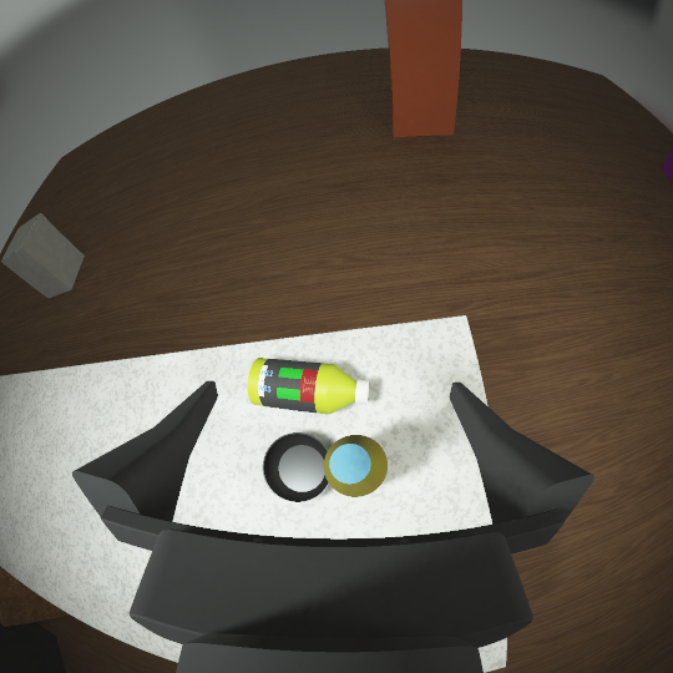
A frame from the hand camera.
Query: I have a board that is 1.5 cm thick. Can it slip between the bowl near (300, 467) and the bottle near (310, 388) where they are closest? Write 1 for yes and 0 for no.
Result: 1
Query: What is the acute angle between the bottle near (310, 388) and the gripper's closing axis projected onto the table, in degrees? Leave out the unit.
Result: 7
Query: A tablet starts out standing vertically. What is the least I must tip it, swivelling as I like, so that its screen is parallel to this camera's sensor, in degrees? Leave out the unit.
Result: 64
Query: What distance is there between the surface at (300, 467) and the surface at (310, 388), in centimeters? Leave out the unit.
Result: 10.7
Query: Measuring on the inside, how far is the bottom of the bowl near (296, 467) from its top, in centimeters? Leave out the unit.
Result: 2.4
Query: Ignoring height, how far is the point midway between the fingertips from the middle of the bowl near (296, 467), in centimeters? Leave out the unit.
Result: 8.3
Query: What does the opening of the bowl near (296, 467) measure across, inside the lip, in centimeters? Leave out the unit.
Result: 8.3
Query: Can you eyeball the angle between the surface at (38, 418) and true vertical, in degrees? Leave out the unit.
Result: 90
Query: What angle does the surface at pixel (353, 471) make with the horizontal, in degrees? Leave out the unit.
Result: 0
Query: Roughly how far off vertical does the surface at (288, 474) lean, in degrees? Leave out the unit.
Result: 90
